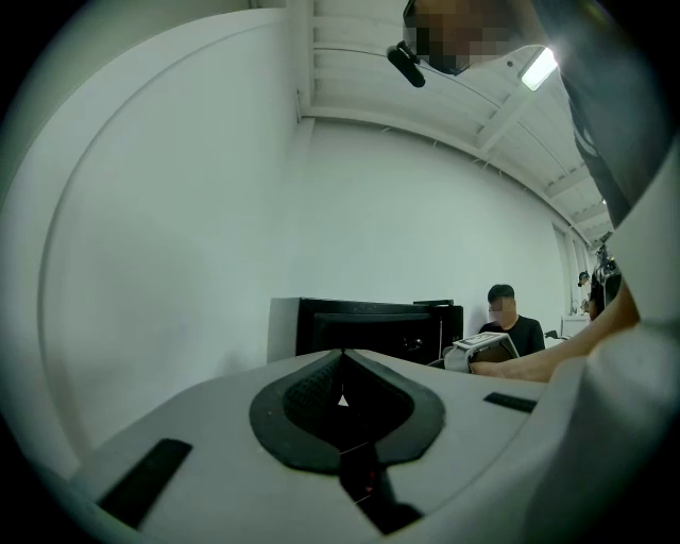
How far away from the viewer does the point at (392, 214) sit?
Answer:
109.9cm
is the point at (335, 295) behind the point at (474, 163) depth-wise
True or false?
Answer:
false
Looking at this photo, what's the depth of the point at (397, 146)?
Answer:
121.3cm
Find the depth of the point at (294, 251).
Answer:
101.3cm
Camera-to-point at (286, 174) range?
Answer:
104.7cm
